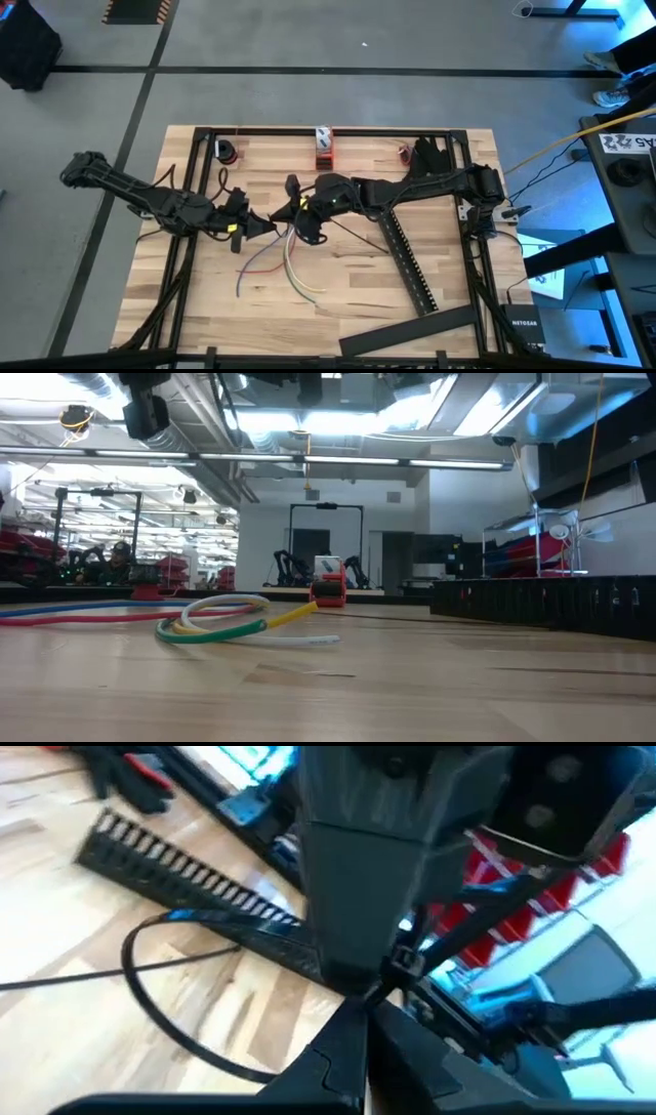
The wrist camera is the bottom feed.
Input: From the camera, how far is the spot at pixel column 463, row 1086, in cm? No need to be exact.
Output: 6 cm
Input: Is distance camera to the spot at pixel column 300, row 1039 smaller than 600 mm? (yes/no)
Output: yes
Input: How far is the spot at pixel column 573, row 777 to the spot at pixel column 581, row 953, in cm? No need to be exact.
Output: 194 cm
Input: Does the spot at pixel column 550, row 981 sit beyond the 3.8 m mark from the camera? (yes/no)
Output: no
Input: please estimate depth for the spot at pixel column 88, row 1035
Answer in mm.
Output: 299 mm
